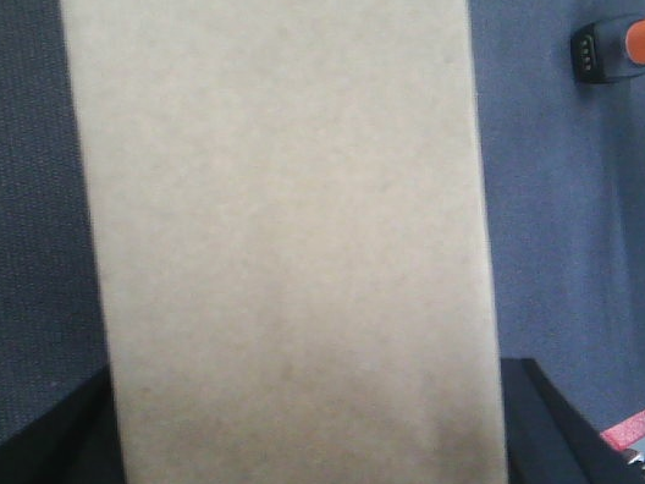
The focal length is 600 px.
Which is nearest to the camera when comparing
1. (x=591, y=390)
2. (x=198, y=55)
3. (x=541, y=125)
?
(x=198, y=55)

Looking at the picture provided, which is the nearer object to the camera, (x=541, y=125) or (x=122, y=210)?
(x=122, y=210)

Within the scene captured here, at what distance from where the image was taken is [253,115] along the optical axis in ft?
0.240

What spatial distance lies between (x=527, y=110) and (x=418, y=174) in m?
0.392

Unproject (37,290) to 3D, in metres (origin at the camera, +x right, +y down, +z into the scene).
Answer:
(-0.118, 0.020, 0.251)

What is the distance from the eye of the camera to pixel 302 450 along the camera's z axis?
0.078 meters

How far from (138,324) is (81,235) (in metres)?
0.201

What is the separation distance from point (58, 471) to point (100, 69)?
4.8cm

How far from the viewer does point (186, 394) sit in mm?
77

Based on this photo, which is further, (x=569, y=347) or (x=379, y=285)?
(x=569, y=347)

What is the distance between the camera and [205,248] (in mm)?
74

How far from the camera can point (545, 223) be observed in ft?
1.472

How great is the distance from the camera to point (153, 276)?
75 mm

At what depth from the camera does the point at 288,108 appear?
0.241 ft

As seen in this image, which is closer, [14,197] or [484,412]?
[484,412]

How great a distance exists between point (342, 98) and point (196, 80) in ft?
0.059

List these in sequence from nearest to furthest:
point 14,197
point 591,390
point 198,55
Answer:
point 198,55, point 14,197, point 591,390

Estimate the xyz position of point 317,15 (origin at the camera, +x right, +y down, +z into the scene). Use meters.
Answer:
(-0.001, -0.028, 0.073)

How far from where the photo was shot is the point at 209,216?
7.4 cm

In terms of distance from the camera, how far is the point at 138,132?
73 mm

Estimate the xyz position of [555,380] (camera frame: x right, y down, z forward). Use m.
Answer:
(0.171, 0.102, 0.455)

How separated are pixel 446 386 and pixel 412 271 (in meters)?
0.015
